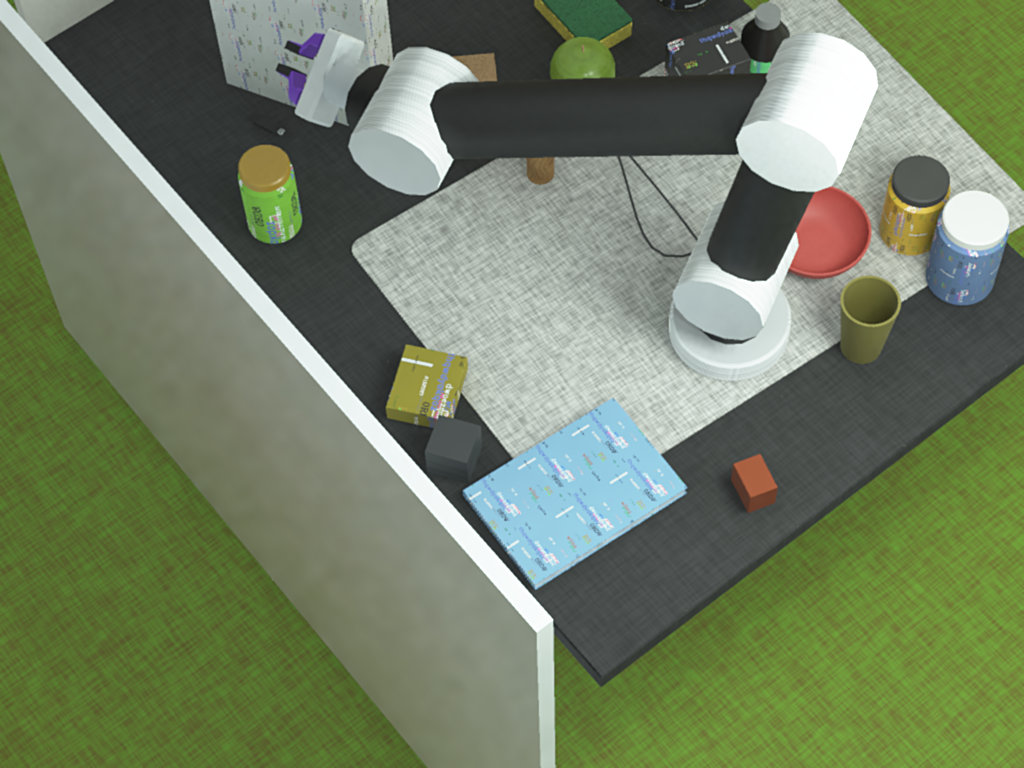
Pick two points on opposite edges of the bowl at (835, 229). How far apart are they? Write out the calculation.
Physical span ~ 10.9 cm
Edge pixels: (814, 278), (851, 196)
Span in the image = sqrt((851 - 814)**2 + (278 - 196)**2) = 90 px
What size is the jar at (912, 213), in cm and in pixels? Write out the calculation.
Physical span ~ 12.2 cm
Edge pixels: (902, 253), (927, 156)
Span in the image = sqrt((927 - 902)**2 + (253 - 156)**2) = 100 px
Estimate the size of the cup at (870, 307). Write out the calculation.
Physical span ~ 10.1 cm
Edge pixels: (870, 276), (870, 361)
Span in the image = 361 - 276 = 85 px
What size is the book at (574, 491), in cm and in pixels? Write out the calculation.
Physical span ~ 20.5 cm
Edge pixels: (498, 540), (650, 443)
Span in the image = sqrt((650 - 498)**2 + (540 - 443)**2) = 180 px
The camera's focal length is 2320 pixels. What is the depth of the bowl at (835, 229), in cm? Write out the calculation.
Depth = focal length * physical span / span in the image = 2320 * 10.9 / 90 = 281.0 cm
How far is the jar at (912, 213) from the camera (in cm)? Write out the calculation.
Depth = focal length * physical span / span in the image = 2320 * 12.2 / 100 = 283.0 cm
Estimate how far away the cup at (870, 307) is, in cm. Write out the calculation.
Depth = focal length * physical span / span in the image = 2320 * 10.1 / 85 = 275.7 cm
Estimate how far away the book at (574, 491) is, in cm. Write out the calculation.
Depth = focal length * physical span / span in the image = 2320 * 20.5 / 180 = 264.2 cm
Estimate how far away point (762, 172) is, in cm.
228.2
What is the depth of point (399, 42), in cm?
288.8
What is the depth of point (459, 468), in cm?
255.6
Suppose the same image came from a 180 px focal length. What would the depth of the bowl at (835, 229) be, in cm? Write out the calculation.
Depth = focal length * physical span / span in the image = 180 * 10.9 / 90 = 21.8 cm
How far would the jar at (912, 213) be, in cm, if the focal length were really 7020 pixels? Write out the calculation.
Depth = focal length * physical span / span in the image = 7020 * 12.2 / 100 = 856.4 cm
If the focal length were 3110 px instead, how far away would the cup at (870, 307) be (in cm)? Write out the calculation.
Depth = focal length * physical span / span in the image = 3110 * 10.1 / 85 = 369.5 cm
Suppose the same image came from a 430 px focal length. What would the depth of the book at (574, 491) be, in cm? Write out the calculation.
Depth = focal length * physical span / span in the image = 430 * 20.5 / 180 = 49.0 cm
